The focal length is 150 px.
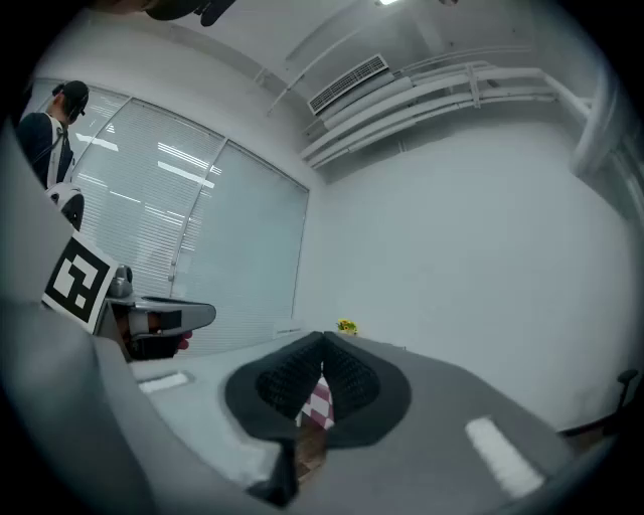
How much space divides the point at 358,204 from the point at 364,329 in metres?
1.218

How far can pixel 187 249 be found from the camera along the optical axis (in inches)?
33.53

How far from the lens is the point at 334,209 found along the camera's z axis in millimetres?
1765

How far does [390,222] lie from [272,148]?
145.5 cm

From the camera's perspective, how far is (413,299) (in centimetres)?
99.9

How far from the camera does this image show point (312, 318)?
1.577 meters

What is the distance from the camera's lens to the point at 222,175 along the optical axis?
1046 mm

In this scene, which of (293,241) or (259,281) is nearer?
(259,281)

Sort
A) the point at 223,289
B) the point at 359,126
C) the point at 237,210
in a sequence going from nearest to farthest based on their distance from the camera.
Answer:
the point at 223,289 → the point at 237,210 → the point at 359,126

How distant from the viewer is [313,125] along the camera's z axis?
160.9 cm

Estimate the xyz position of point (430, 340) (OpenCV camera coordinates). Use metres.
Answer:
(0.731, 0.567, 0.846)

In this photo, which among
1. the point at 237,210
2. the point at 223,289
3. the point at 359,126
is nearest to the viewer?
the point at 223,289

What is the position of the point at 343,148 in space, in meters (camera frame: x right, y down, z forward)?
(0.223, -1.245, 1.493)

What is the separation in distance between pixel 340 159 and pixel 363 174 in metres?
0.614

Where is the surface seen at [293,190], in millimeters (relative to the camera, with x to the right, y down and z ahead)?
(-343, -760, 1602)

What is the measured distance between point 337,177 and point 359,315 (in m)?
1.697

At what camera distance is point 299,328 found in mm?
1465

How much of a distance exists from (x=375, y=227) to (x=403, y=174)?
1.986ft

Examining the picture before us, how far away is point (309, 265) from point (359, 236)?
0.623m

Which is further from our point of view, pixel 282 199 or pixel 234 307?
pixel 282 199

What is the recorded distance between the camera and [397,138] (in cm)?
136.8

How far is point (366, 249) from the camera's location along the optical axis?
1357 millimetres
